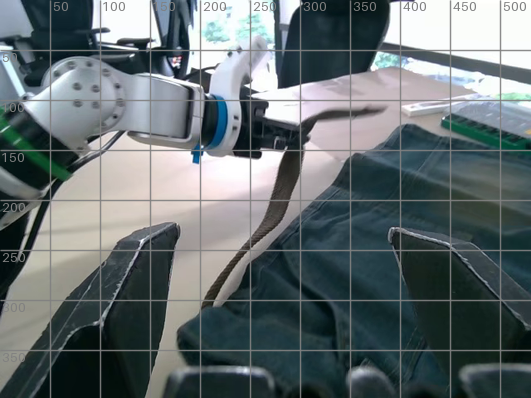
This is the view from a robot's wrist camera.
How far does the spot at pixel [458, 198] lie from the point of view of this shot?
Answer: 14.3 in.
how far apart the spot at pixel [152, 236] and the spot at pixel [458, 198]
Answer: 14.6 in.
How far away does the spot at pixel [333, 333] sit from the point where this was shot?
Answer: 9.2 in.
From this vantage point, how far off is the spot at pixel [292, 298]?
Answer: 10.0 in.
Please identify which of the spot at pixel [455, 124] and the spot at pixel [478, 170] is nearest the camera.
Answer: The spot at pixel [478, 170].
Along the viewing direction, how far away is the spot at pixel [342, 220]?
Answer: 13.6 in.
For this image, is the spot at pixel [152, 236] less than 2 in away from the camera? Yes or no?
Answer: No.
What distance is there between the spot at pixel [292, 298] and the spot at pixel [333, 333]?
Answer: 1.6 in.
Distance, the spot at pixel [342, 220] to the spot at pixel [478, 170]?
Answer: 8.6 in.
